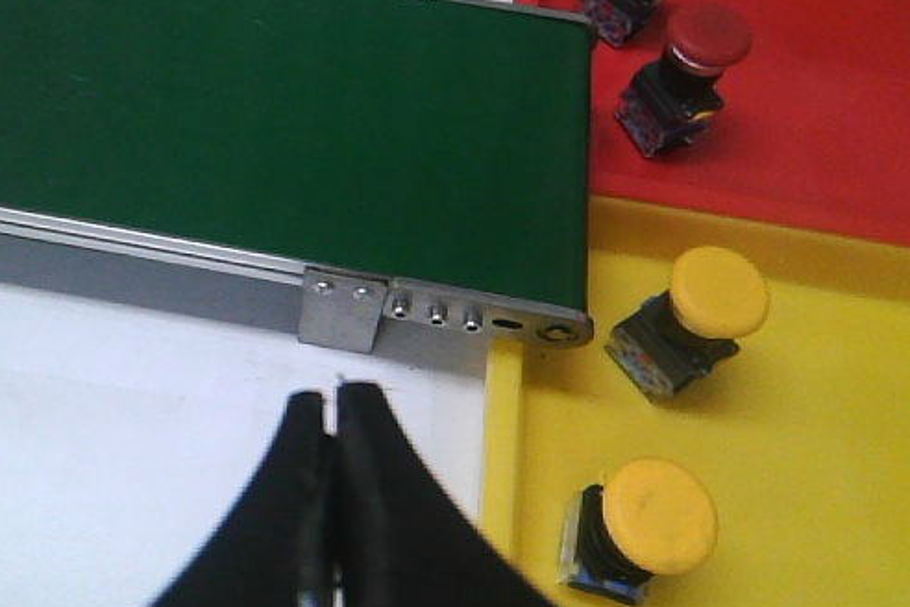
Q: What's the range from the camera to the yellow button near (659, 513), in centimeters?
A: The camera is 30.3 cm from the yellow button near (659, 513).
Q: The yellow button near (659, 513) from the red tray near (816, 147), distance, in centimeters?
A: Roughly 26.7 cm.
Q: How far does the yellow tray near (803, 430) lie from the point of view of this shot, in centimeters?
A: Depth: 40.2 cm.
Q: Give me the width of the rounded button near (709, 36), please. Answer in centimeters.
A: Looks like 3.7 cm.
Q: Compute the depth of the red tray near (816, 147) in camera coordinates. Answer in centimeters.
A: 48.2 cm, roughly.
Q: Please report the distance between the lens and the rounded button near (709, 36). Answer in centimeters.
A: I'd estimate 41.5 cm.
